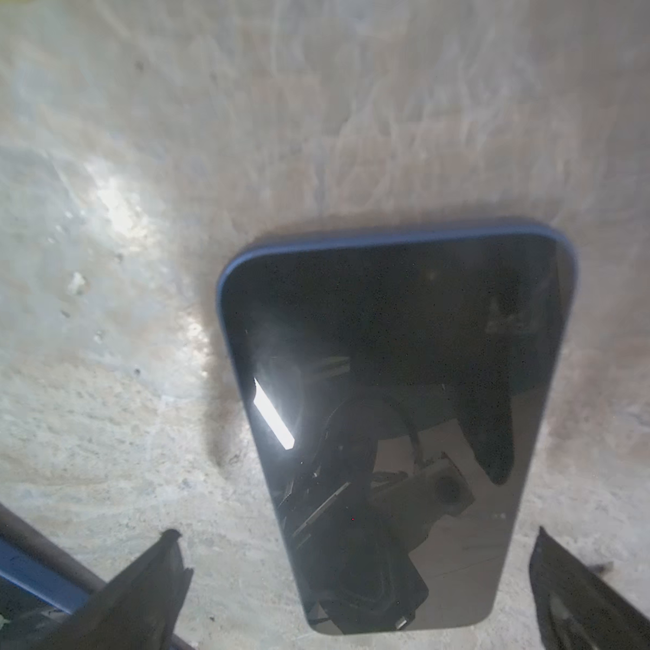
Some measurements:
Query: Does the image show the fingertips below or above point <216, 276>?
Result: below
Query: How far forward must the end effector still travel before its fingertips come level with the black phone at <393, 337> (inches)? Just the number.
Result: 0.5
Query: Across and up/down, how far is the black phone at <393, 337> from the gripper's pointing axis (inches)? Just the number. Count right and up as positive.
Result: [0.3, 2.0]
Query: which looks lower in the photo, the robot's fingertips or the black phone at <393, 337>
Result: the robot's fingertips
